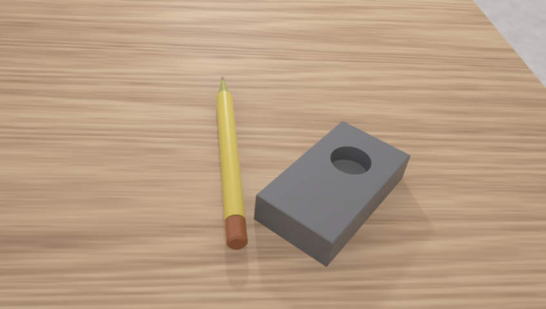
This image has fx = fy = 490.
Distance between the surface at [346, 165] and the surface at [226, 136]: 6.8 cm
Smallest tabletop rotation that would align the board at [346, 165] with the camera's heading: 33°
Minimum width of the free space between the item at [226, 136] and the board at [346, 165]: 0.5 cm
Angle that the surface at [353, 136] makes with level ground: 0°
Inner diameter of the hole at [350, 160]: 2.2 cm
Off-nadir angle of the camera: 48°
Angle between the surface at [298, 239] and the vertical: 0°
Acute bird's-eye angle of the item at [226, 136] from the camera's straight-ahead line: 11°
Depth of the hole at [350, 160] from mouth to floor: 1.0 cm
